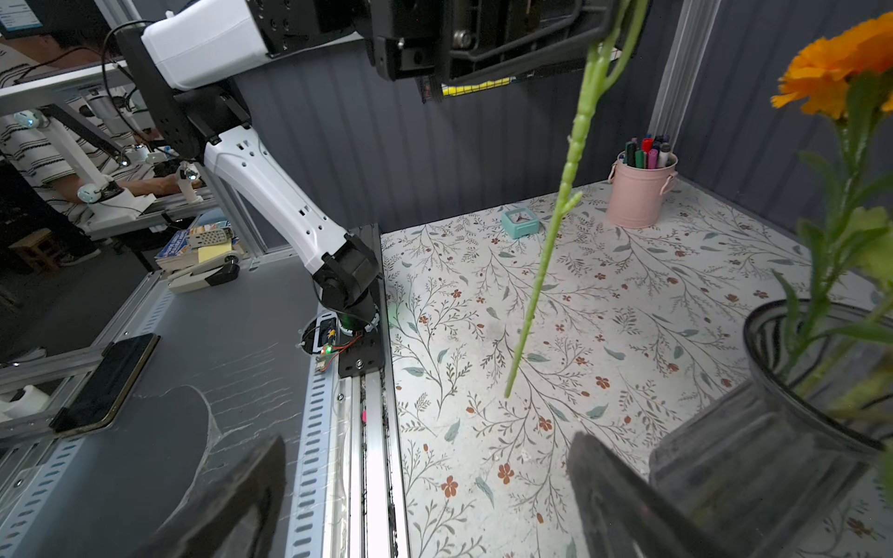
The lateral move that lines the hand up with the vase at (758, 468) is 22.9 cm right.
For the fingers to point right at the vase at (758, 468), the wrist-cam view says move down.
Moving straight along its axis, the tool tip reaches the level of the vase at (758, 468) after 8.0 cm.
